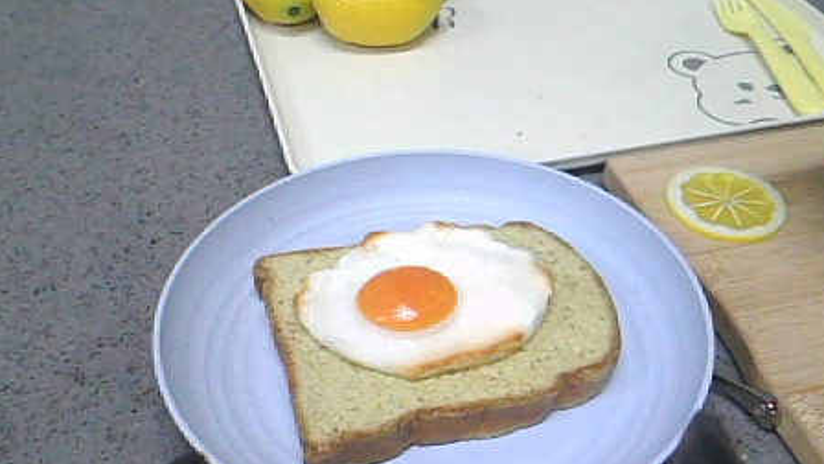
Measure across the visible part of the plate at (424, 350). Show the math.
Actual size ≈ 21.5 cm
Edge pixels: (153, 350), (712, 350)
Size in the image = 712 - 153 = 559 px
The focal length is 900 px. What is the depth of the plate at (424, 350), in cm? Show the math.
Depth = focal length · actual size / size in the image = 900 · 21.5 / 559 = 34.6 cm
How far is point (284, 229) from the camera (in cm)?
41.8
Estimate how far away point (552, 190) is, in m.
0.43
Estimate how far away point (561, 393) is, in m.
0.35
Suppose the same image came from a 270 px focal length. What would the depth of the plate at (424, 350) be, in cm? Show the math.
Depth = focal length · actual size / size in the image = 270 · 21.5 / 559 = 10.4 cm
